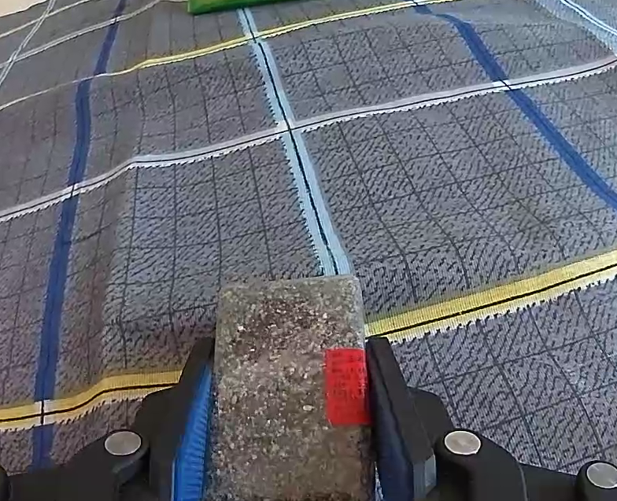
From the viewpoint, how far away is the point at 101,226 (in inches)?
7.24

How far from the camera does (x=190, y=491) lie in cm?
7.7

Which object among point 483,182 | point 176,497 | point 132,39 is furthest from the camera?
point 132,39

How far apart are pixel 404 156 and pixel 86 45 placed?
0.276m

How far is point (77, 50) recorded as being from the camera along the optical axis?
318mm

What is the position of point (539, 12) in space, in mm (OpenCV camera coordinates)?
(146, -145, 250)

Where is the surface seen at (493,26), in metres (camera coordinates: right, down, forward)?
(0.108, -0.127, 0.243)

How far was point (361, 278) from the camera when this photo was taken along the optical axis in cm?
15.2

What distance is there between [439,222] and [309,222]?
4.5 centimetres

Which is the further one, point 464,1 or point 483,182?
point 464,1

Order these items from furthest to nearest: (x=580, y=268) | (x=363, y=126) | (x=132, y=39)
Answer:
(x=132, y=39) → (x=363, y=126) → (x=580, y=268)

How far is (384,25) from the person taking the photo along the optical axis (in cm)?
25.6

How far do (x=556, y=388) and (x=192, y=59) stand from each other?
0.822 feet

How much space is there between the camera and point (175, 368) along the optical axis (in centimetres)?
13.8

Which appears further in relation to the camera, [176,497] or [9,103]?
[9,103]

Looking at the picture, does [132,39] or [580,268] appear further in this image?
[132,39]

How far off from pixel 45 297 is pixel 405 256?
0.133 m

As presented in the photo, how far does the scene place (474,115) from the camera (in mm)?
194

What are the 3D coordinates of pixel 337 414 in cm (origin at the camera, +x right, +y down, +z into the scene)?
(0.6, 3.5, 9.8)

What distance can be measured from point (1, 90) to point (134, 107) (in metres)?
0.164

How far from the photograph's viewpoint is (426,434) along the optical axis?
83 millimetres

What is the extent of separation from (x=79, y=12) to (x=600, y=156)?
1.455 ft

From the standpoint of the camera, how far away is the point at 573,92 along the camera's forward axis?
0.196m
